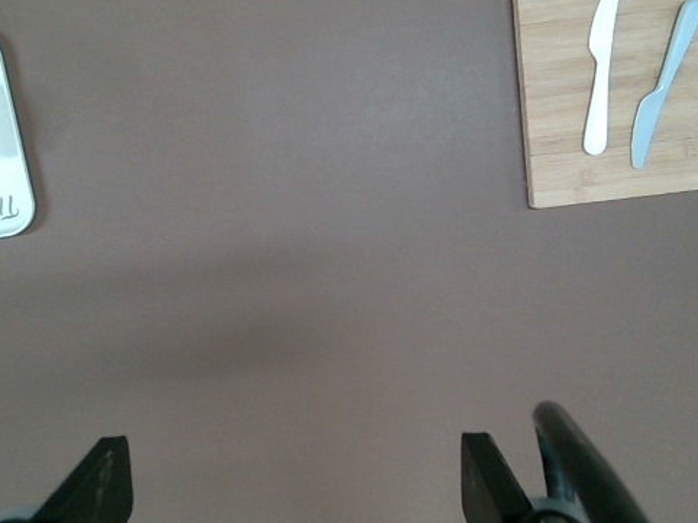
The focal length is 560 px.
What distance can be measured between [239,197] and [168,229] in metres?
0.085

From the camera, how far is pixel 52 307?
610mm

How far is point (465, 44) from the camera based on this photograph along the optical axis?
0.573 metres

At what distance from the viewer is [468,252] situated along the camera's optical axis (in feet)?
1.999

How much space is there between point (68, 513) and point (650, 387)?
26.08 inches

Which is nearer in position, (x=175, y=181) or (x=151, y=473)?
(x=175, y=181)

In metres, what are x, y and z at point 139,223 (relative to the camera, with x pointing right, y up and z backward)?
(-0.226, 0.041, -0.597)

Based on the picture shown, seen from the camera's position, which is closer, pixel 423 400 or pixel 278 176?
pixel 278 176

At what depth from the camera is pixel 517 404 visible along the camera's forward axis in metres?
0.639

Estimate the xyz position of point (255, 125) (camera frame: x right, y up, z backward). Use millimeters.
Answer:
(-99, 144, -583)

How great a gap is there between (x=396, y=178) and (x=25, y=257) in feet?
1.355

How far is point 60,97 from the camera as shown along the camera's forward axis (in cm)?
57.4

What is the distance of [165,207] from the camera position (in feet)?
1.951

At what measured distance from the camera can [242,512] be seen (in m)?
0.654

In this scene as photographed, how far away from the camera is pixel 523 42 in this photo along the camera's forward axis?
1.843 ft

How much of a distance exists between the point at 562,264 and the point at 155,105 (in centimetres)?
46.7

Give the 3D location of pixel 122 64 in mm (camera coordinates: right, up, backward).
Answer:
(-238, 206, -569)

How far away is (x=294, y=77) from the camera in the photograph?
1.888ft

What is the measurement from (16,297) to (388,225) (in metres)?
0.418

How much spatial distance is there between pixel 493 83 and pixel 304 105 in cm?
19.8

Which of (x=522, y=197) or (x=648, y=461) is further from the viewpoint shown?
(x=648, y=461)
